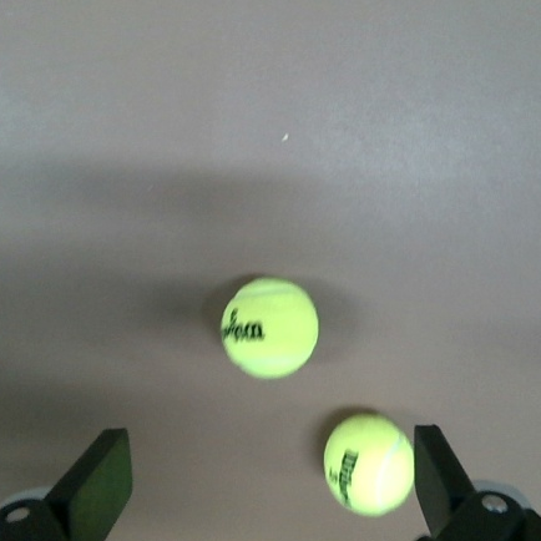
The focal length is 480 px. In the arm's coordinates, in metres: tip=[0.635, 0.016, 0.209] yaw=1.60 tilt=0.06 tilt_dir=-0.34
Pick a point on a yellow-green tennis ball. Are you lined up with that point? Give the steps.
Yellow-green tennis ball: at (269, 322)
Going straight down, the gripper lands at: (290, 312)
Offset right in the picture ≈ -0.013 m
Offset up in the picture ≈ -0.005 m
Picture right, in the arm's axes = (cos(yaw), sin(yaw)) = (cos(1.60), sin(1.60)) = (-0.029, 1.000)
Picture up, in the arm's axes = (-sin(yaw), cos(yaw)) = (-1.000, -0.029)
Move = offset right · picture right + offset up · picture up = -0.013 · (-0.029, 1.000) + (-0.005) · (-1.000, -0.029) = (0.005, -0.013) m
Goal = tip + move = (0.635, 0.016) + (0.005, -0.013) = (0.640, 0.003) m
Length of the move = √(0.005² + (-0.013)²) = 0.014 m
Lined up (within 0.02 m)? 0.014 < 0.02, so yes
